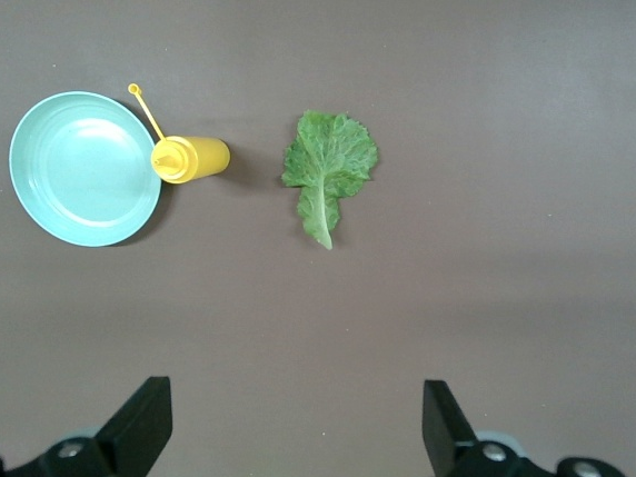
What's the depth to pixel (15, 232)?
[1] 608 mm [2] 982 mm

[1] 608 mm

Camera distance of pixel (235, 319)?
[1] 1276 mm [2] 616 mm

[2] 616 mm

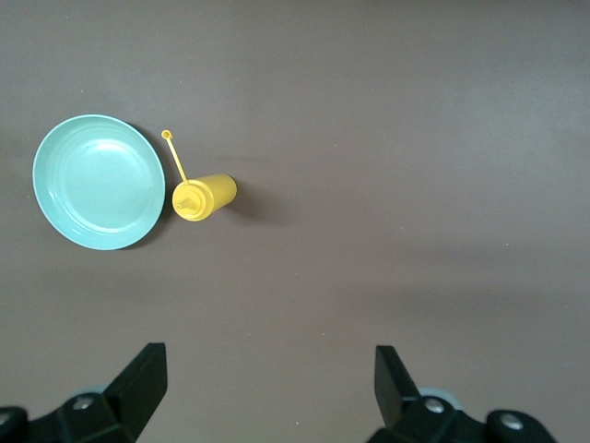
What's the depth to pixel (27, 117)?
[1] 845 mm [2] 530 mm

[2] 530 mm

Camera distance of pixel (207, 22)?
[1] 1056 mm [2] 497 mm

[2] 497 mm

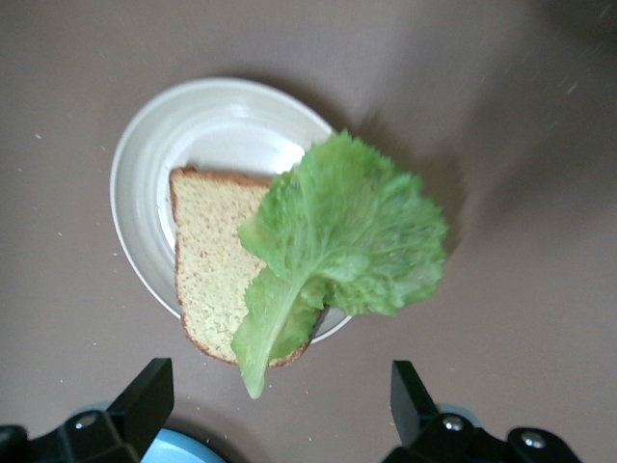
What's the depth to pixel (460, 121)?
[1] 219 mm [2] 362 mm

[1] 219 mm

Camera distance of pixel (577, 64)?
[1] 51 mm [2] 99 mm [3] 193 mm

[3] 193 mm

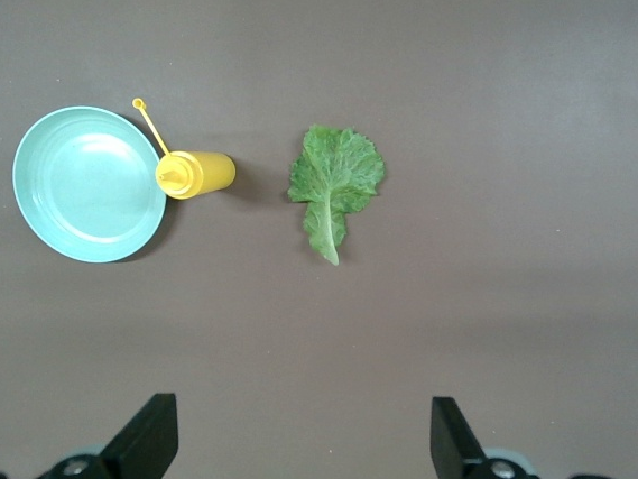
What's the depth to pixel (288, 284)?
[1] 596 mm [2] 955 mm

[1] 596 mm

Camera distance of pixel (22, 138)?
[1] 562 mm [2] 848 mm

[1] 562 mm

